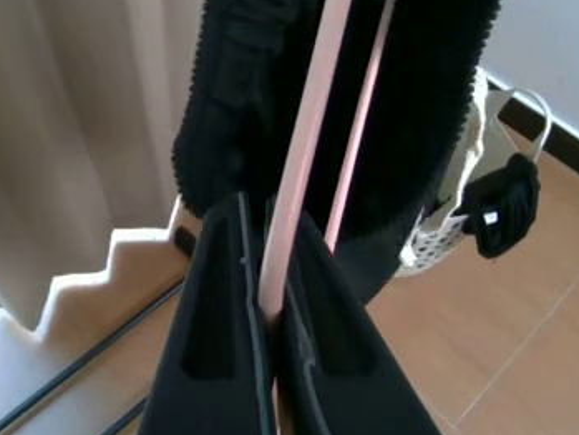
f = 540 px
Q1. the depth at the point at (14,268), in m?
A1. 0.983 metres

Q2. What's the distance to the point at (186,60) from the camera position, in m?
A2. 1.000 metres

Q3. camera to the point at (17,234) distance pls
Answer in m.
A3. 0.979 metres

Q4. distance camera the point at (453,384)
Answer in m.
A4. 1.213 metres

